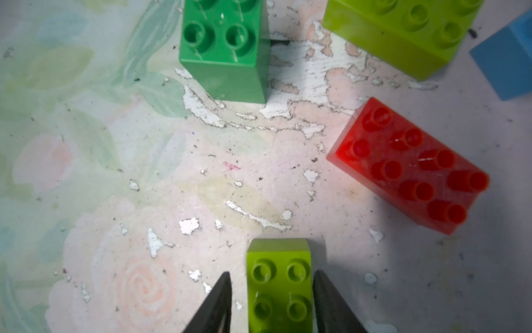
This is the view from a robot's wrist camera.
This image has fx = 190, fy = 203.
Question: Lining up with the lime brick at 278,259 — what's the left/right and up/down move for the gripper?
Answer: right: 0.4 cm, up: 1.3 cm

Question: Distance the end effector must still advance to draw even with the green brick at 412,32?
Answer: 4.4 cm

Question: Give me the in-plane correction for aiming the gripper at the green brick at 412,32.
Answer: right: 6.7 cm, up: 10.3 cm

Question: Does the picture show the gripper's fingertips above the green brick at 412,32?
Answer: no

